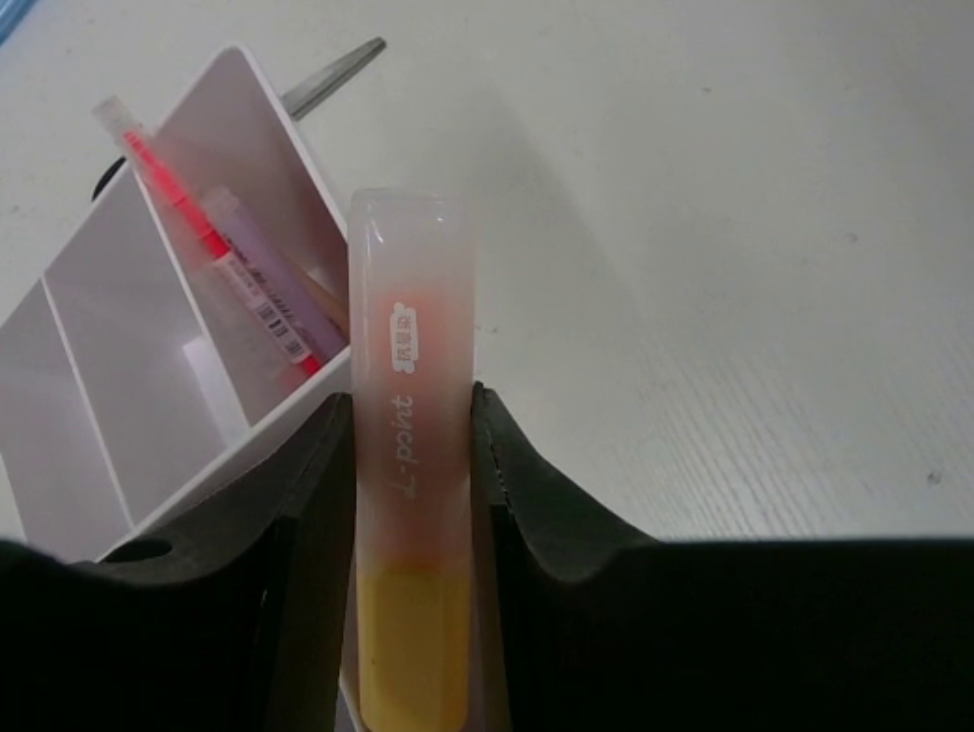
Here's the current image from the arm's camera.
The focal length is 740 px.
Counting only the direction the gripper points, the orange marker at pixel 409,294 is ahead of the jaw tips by 11 millimeters.
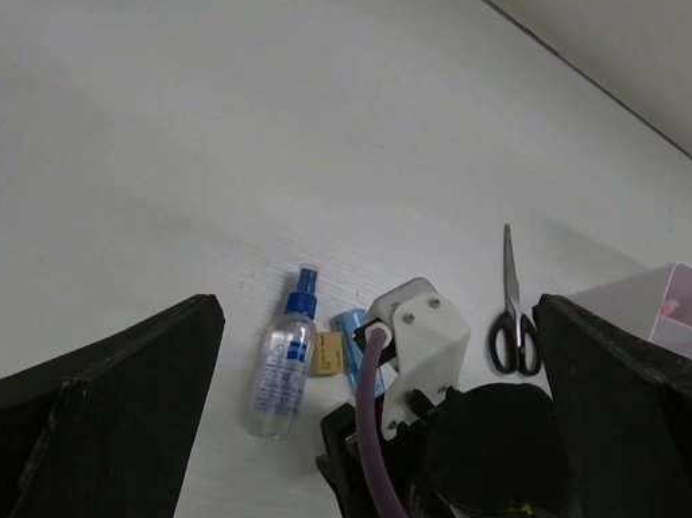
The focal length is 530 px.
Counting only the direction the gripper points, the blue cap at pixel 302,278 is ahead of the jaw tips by 156 millimeters.
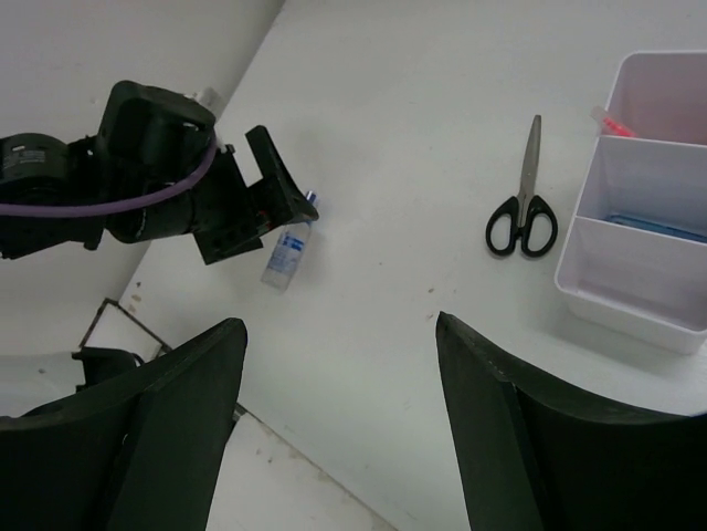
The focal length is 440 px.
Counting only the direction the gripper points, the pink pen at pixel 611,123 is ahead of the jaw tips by 170 millimeters.
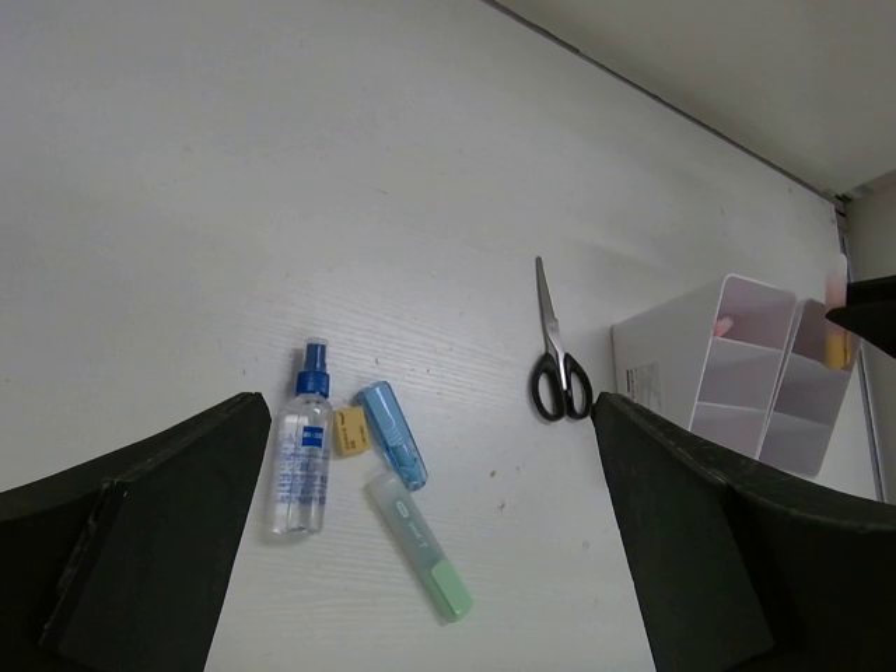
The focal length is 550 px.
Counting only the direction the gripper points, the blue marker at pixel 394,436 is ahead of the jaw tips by 118 millimeters.
